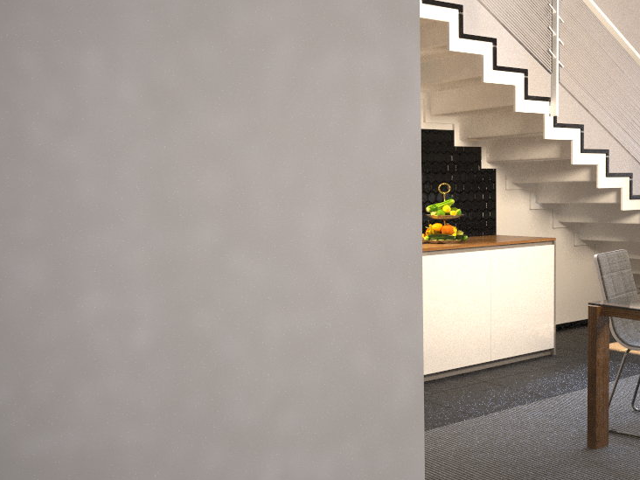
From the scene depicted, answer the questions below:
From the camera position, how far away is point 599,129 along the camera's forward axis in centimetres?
694

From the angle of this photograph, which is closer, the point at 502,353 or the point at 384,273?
the point at 384,273

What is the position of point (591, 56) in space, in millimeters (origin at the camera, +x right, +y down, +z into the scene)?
(1887, -1276, 5339)

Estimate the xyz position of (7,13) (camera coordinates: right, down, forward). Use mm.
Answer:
(-113, -82, 285)

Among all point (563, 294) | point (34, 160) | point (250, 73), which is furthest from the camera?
point (563, 294)

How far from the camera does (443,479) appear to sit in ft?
11.0

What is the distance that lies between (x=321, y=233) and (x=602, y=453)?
3659 millimetres

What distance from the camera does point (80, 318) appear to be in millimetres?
304

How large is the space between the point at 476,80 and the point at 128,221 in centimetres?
502

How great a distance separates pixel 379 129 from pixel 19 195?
17 cm

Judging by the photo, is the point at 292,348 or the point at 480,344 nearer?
the point at 292,348

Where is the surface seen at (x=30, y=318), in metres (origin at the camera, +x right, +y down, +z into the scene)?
(-0.11, 0.03, 0.29)

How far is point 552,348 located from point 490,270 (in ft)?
3.07

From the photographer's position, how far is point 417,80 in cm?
39

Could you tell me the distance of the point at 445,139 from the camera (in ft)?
19.2

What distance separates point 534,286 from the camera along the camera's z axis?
5.61m

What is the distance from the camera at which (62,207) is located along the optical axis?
0.98 ft

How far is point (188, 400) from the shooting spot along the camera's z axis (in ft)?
1.08

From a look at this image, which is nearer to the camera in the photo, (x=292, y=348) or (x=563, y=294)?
(x=292, y=348)

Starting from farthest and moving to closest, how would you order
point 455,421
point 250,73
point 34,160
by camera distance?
point 455,421 > point 250,73 > point 34,160

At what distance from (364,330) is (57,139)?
0.17m

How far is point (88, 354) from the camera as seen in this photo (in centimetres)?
31

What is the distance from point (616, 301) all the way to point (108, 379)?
12.2 feet
